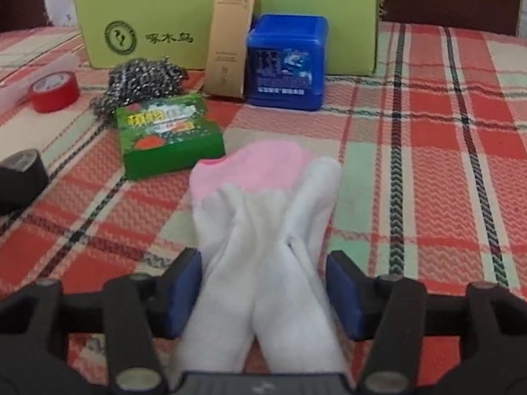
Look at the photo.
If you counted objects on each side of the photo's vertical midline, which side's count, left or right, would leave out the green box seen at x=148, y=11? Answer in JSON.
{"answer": "right"}
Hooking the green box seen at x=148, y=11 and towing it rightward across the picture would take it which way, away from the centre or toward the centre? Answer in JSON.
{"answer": "toward the centre"}
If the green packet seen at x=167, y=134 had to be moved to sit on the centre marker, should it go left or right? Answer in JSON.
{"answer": "right"}
